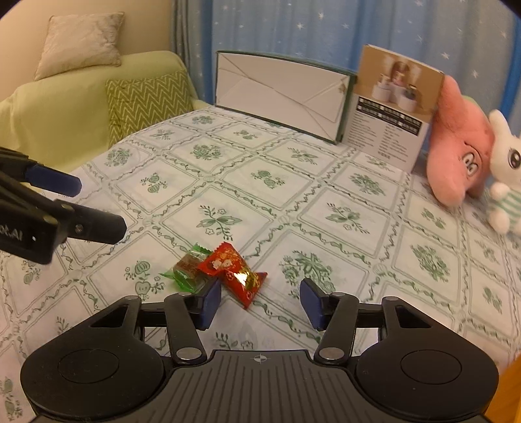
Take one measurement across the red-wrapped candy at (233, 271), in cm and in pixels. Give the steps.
Real span ≈ 4.4 cm
Opposite edges: (212, 253), (256, 291)
Apparent span = √((256 − 212)² + (291 − 253)²) = 58 px
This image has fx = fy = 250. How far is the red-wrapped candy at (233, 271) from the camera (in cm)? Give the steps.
Depth = focal length × real span ÷ apparent span = 250 × 4.4 ÷ 58 = 19.0 cm
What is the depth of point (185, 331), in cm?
6.8
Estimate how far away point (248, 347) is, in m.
0.15
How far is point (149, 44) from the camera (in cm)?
104.0
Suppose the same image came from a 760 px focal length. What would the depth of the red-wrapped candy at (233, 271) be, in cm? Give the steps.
Depth = focal length × real span ÷ apparent span = 760 × 4.4 ÷ 58 = 57.7 cm
